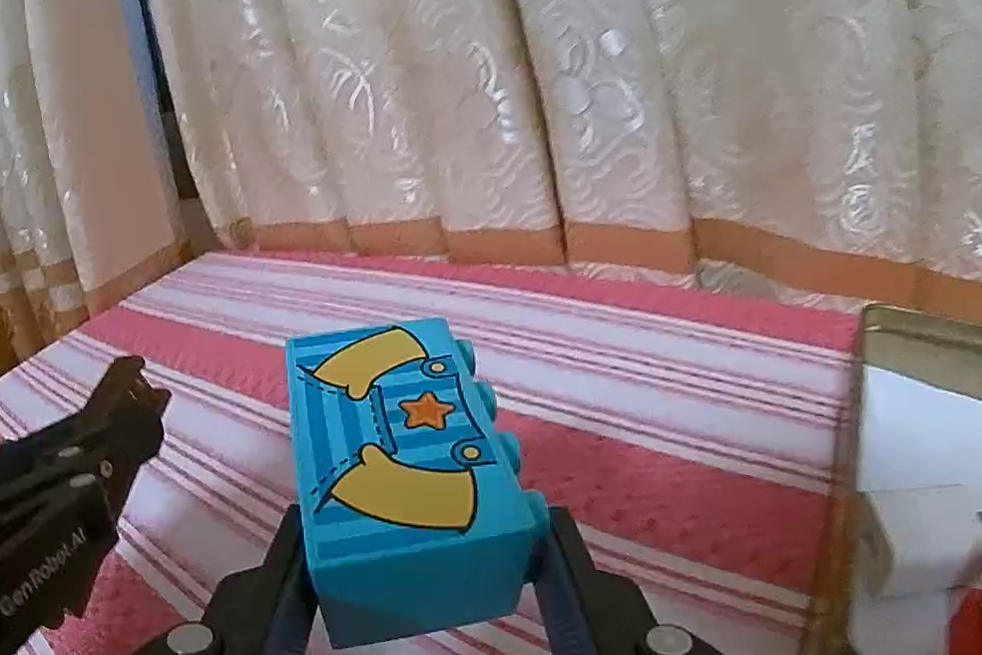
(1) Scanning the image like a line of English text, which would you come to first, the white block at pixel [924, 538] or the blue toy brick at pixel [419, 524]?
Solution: The blue toy brick
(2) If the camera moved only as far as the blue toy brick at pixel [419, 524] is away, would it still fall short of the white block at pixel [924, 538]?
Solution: Yes
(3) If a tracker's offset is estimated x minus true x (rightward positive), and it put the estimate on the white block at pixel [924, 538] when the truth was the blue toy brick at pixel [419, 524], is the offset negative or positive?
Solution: Positive
